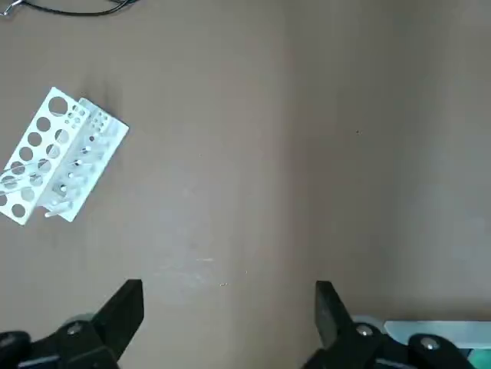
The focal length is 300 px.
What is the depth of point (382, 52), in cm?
54.1
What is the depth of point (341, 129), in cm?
55.9
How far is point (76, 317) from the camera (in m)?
0.59
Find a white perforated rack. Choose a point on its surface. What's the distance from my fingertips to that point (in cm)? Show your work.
Where the fingertips would meet: pixel (231, 285), depth ≈ 15.6 cm
White perforated rack: pixel (67, 146), depth ≈ 46.7 cm
Ahead = object depth - fingertip depth = 46.7 - 15.6 = 31.1 cm
Right of the fingertips ≈ -27.6 cm
Down from the fingertips ≈ -11.7 cm
Straight-line distance = √(ahead² + right² + down²) = √(31.1² + (-27.6)² + (-11.7)²) = 43.2 cm
